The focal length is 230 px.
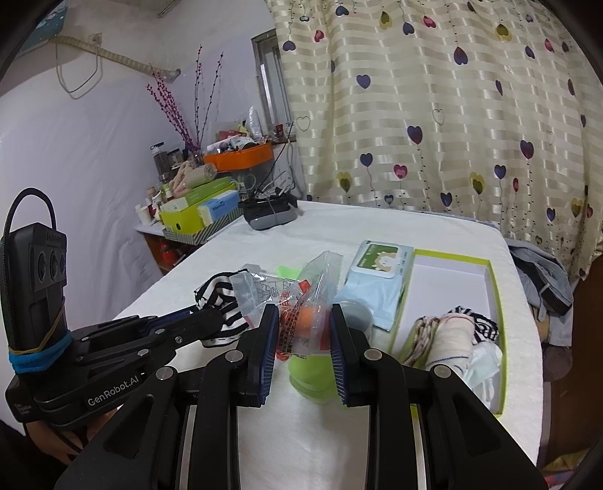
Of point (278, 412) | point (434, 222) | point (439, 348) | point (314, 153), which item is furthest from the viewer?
point (314, 153)

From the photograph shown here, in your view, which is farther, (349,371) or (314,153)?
(314,153)

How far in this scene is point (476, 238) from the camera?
41.2 centimetres

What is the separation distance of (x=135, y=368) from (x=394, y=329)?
28.5 centimetres

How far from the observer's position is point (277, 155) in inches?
36.88

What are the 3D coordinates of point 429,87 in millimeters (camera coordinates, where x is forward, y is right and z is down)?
(453, 363, -464)

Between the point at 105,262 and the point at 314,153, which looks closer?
the point at 314,153

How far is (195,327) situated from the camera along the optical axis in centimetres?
13.6

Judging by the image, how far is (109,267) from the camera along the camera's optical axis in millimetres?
899

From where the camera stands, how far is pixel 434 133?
533 millimetres

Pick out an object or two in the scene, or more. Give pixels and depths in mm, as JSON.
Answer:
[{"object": "grey lid", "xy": [354, 311], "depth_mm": 257}, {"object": "green cup", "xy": [313, 377], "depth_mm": 194}, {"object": "green-rimmed box", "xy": [490, 271], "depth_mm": 289}]

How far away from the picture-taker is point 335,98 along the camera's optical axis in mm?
622

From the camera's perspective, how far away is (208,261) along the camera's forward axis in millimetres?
524

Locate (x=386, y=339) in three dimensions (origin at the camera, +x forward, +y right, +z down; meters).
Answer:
(0.272, 0.112, 0.112)

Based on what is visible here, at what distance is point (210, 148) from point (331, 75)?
56.9 cm

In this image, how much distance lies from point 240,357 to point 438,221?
56.9 cm

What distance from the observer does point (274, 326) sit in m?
0.10

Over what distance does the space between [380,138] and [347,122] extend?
11.6cm
